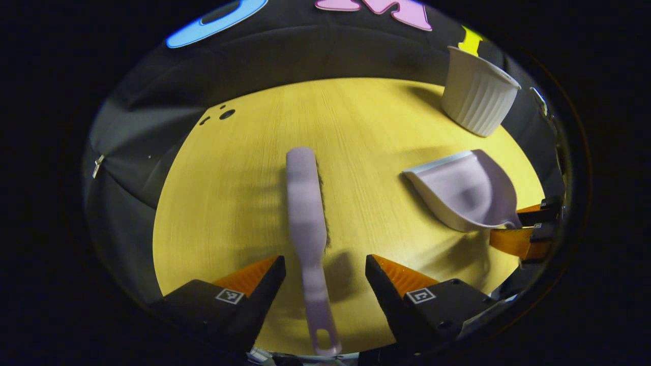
What distance is the spot at pixel <457, 145> from the camera at in millimeters? Use a full sentence. -> In this image, the depth of the spot at pixel <457, 145> is roughly 239 mm.
the spot at pixel <408, 235> vs the spot at pixel <261, 112>, which is further away
Use a full sentence. -> Of the spot at pixel <408, 235> and the spot at pixel <261, 112>, the more distant from the viewpoint is the spot at pixel <261, 112>.
What's the depth to the spot at pixel <226, 218> in millimeters? Use a full sentence. -> Seen from the camera, the spot at pixel <226, 218> lies at a depth of 202 mm.
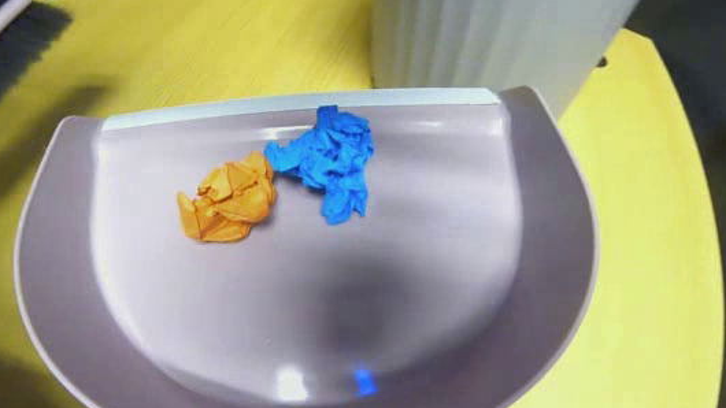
What distance is the lilac dustpan seen at <308, 311> from the camera at in millimeters? Use a full sentence. -> In this image, the depth of the lilac dustpan seen at <308, 311> is roughly 155 mm.
the orange paper wad seen at <228, 200> vs the spot at pixel <211, 381>, which is further away
Use a full sentence. -> Of the orange paper wad seen at <228, 200> and the spot at pixel <211, 381>, the more distant from the viewpoint is the orange paper wad seen at <228, 200>.
What's the depth to the blue paper wad seen at <325, 156> in millimeters? Use a full sentence. -> Seen from the camera, the blue paper wad seen at <325, 156> lies at a depth of 171 mm.
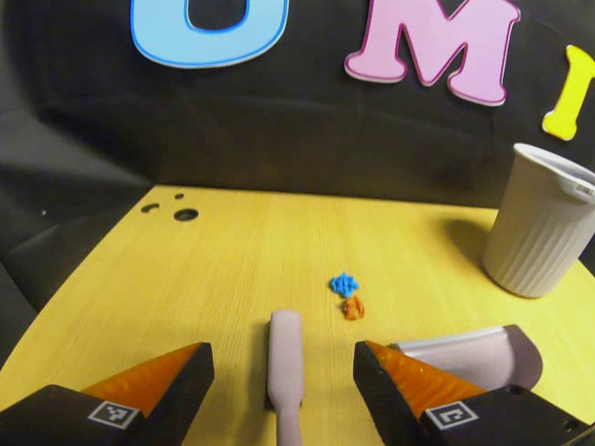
What distance is the spot at pixel <259, 169> from the camera at in millimeters? Use a full sentence. -> In this image, the depth of the spot at pixel <259, 169> is roughly 617 mm.
the wood-grain desk seen at <212, 265> vs the spot at pixel <304, 432>, which is further away
Use a full sentence. -> Of the wood-grain desk seen at <212, 265> and the spot at pixel <304, 432>, the more distant from the viewpoint is the wood-grain desk seen at <212, 265>.
What's the depth to the spot at pixel <241, 62> in millimeters? Use a full sentence. -> Seen from the camera, the spot at pixel <241, 62> lies at a depth of 446 mm.
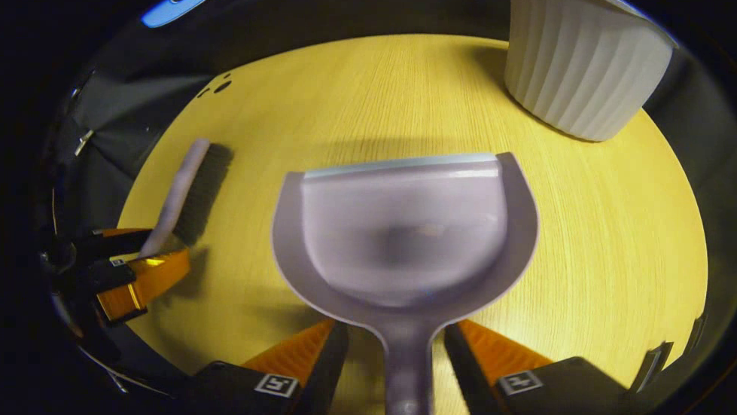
What distance is the dustpan seen at <404, 242> from the camera at in millimeters? Use a full sentence. -> In this image, the depth of the dustpan seen at <404, 242> is roughly 179 mm.
the spot at pixel <479, 380> vs the spot at pixel <361, 188>, which is further away
Use a full sentence. -> Of the spot at pixel <479, 380> and the spot at pixel <361, 188>, the more distant from the viewpoint is the spot at pixel <361, 188>.
What's the depth to the spot at pixel <383, 297> in millimeters? Use a full sentence. -> Seen from the camera, the spot at pixel <383, 297> lies at a depth of 164 mm.
